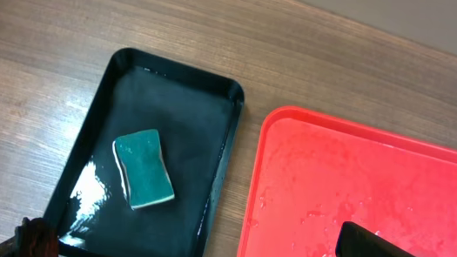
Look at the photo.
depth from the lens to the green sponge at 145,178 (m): 0.34
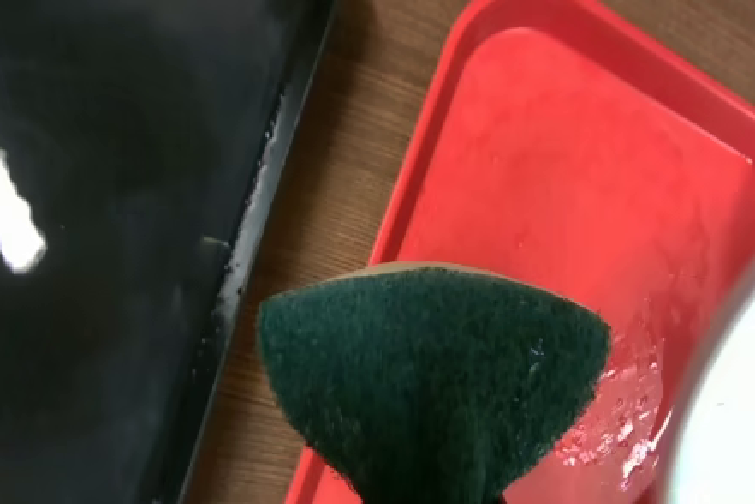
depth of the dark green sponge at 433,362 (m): 0.08
